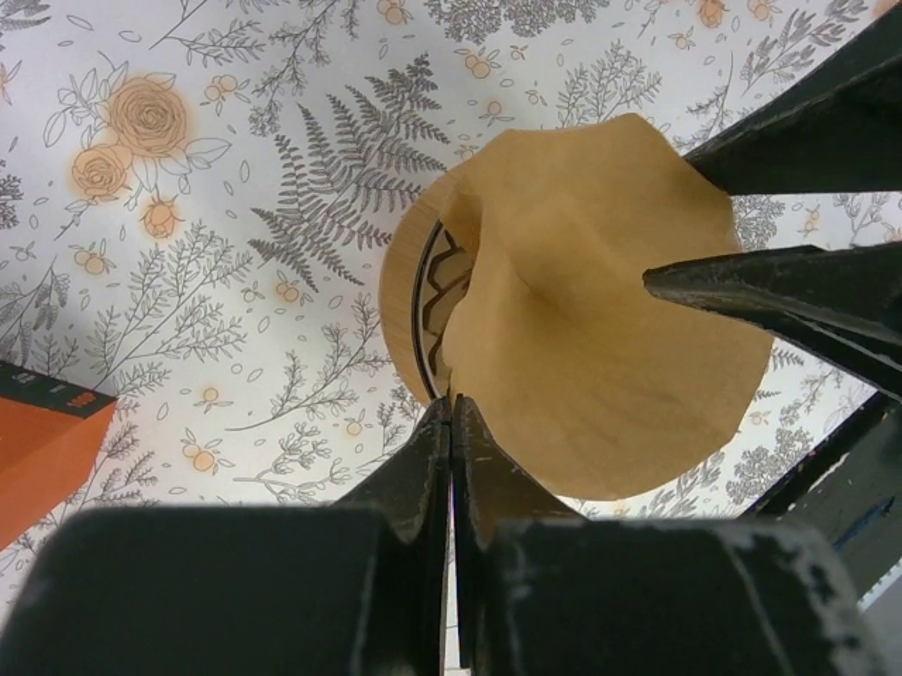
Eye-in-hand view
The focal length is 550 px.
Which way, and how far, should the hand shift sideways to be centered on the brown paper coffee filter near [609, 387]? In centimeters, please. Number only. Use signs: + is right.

5.2

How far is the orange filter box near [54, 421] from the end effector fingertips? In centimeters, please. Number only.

23.2

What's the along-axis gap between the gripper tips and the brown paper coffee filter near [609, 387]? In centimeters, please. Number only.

2.5

